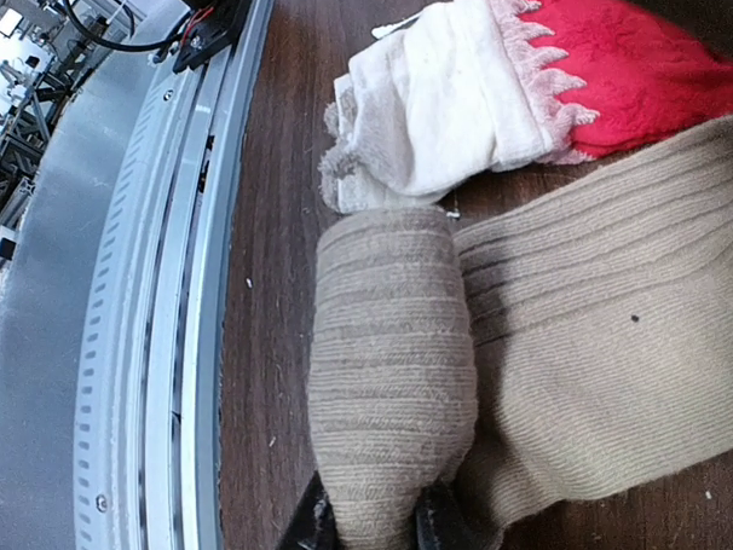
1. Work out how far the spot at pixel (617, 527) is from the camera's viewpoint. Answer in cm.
Depth: 6.9 centimeters.
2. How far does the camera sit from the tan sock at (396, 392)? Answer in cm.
The depth is 7.1 centimeters.
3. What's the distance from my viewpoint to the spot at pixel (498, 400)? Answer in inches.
Somewhere near 3.1 inches.
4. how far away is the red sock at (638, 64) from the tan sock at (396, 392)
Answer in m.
Just about 0.113 meters.
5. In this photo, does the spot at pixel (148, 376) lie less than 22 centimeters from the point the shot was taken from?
yes
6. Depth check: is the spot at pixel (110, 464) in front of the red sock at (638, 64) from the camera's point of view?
no
